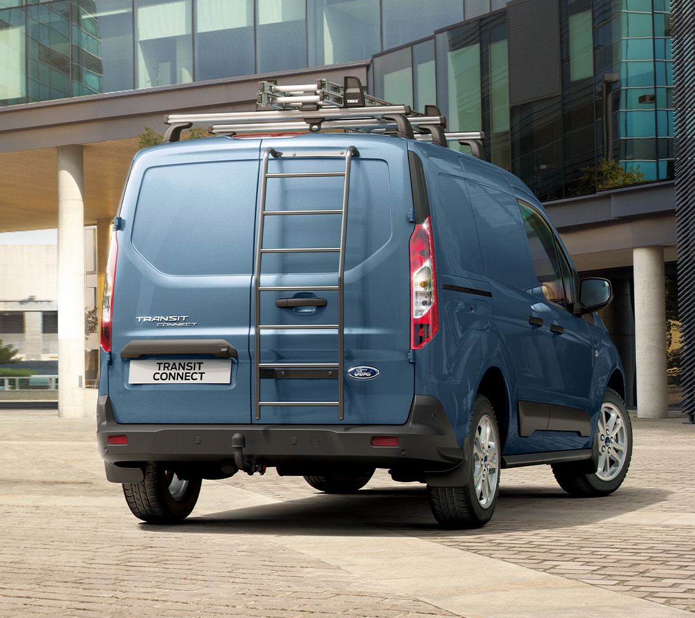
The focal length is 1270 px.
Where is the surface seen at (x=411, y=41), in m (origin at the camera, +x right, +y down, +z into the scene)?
(1.56, -6.48, 30.73)

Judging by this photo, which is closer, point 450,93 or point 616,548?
point 616,548

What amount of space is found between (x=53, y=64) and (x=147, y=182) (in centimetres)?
2894

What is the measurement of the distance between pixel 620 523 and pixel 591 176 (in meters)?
19.3

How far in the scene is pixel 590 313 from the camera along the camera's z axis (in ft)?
33.2

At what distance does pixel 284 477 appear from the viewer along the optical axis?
1256 cm

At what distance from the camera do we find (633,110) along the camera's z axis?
25670mm

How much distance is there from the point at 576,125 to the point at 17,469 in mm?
16308

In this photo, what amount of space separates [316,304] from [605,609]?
110 inches

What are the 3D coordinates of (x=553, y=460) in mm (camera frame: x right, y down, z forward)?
(1469, 1080, 9074)

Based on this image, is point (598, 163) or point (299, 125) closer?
point (299, 125)

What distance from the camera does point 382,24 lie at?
31.5 metres

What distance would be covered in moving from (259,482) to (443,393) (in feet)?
16.5

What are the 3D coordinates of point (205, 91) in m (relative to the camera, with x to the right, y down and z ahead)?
(-3.68, -5.63, 32.86)

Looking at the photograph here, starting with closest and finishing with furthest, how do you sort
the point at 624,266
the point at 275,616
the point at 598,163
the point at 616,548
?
the point at 275,616
the point at 616,548
the point at 598,163
the point at 624,266

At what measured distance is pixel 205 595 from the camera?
220 inches

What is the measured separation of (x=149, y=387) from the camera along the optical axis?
25.0ft

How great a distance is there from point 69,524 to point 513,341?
3226 millimetres

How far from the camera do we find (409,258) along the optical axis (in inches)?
288

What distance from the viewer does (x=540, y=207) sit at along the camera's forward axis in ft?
31.7

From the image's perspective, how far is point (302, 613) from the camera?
5137 millimetres

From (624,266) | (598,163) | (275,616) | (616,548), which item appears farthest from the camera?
(624,266)

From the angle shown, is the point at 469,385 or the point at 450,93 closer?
the point at 469,385
